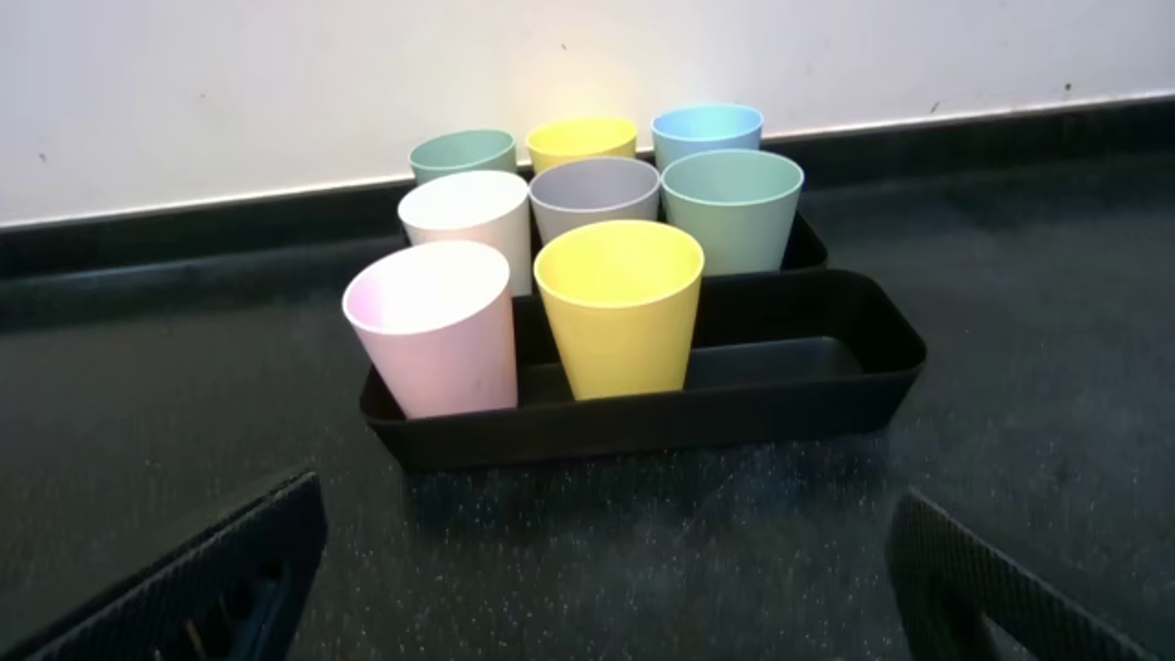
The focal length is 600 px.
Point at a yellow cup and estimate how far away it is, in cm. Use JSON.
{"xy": [617, 268], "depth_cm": 29.9}
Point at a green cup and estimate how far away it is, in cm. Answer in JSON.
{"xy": [731, 186], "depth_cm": 36.9}
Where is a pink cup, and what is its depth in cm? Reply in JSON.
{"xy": [426, 300], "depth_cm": 28.9}
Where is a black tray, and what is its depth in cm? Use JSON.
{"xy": [810, 349], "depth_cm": 33.4}
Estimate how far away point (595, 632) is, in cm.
22.0
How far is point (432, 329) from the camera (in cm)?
24.0
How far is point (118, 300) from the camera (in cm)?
47.6
